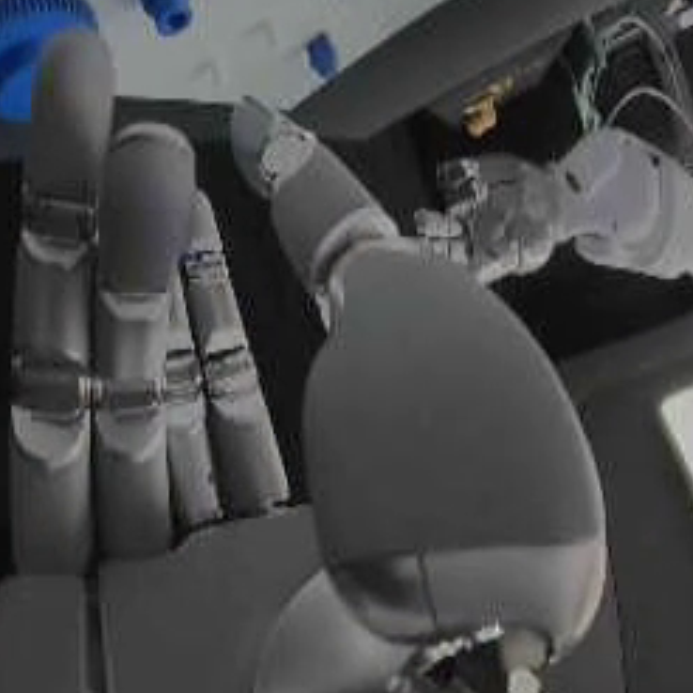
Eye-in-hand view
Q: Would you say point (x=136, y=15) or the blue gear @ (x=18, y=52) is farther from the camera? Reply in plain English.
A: Point (x=136, y=15) sits farther back.
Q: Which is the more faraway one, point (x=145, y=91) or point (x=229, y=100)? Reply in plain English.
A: Point (x=229, y=100).
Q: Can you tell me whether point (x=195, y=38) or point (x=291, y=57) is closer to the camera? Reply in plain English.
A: Going with point (x=195, y=38).
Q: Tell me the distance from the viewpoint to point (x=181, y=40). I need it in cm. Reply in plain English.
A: It's roughly 16.4 centimetres from the lens.
